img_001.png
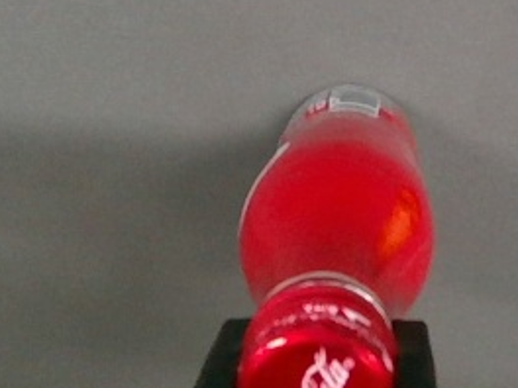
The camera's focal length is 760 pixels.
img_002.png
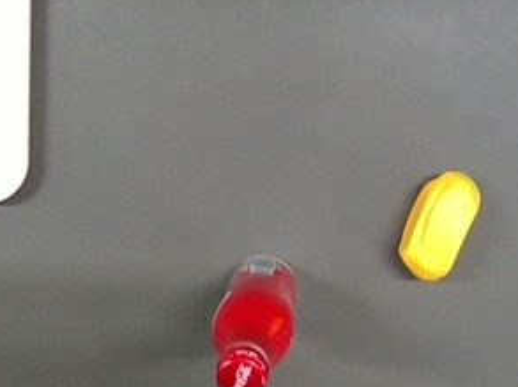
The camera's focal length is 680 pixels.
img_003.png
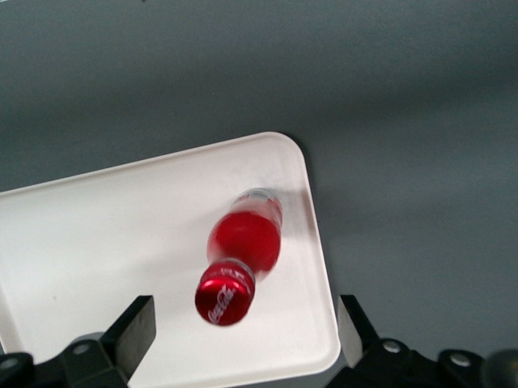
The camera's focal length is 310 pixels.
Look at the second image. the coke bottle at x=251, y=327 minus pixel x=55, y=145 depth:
-13.9 cm
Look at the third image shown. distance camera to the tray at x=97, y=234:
32.9 cm
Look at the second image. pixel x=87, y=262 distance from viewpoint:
54.7 cm
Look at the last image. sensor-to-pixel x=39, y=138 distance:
31.5 cm
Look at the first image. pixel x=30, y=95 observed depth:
31.9 cm
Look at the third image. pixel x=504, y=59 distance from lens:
28.9 cm
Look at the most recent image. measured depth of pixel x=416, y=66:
29.2 cm
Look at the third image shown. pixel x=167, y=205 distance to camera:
32.1 cm
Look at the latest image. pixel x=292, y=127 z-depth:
30.5 cm
